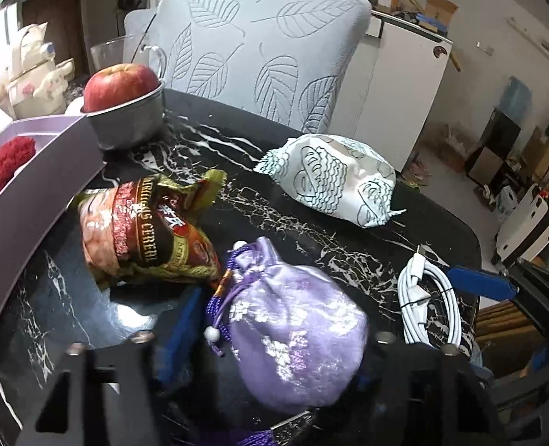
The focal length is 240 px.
extra depth of the black marble table located at x=302, y=235 over the cereal packet located at x=148, y=231	0.06 m.
far object the metal bowl located at x=125, y=117 vs the spot at x=431, y=330	The metal bowl located at x=125, y=117.
straight-line distance the spot at x=347, y=134 to the metal bowl located at x=125, y=117	1.51 m.
the white printed cloth bag located at x=333, y=180 distance to camera	0.14 m.
the shiny purple drawstring pouch located at x=294, y=338 z-depth	0.08 m.
range the white printed cloth bag located at x=333, y=180 to the cereal packet located at x=148, y=231	0.10 m.
